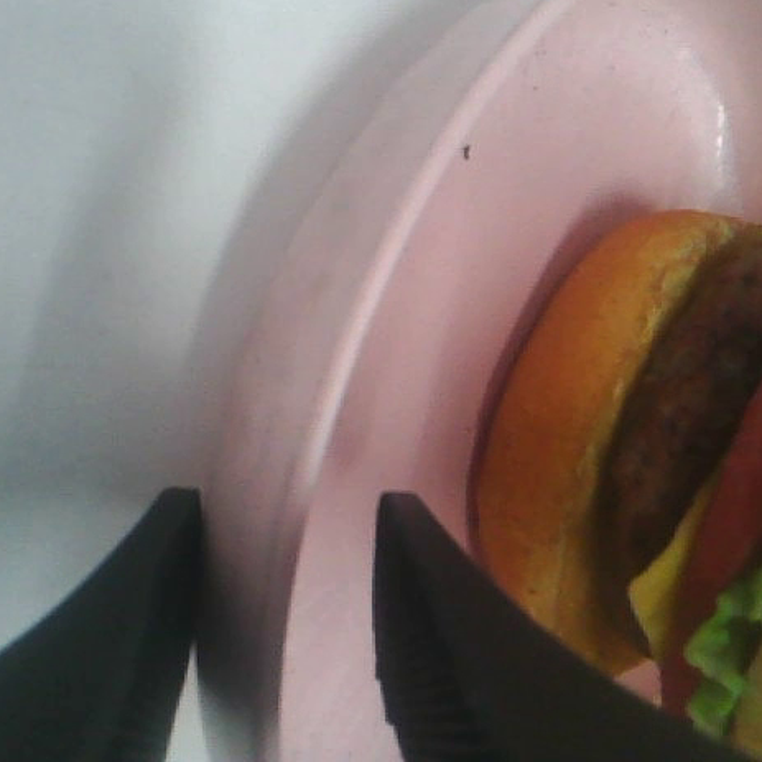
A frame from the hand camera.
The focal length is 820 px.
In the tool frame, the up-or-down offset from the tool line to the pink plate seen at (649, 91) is 59 millimeters up.
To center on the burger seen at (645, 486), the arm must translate right.
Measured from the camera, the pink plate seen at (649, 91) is 170 millimeters away.
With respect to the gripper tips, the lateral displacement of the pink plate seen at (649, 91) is 74 millimeters to the right.
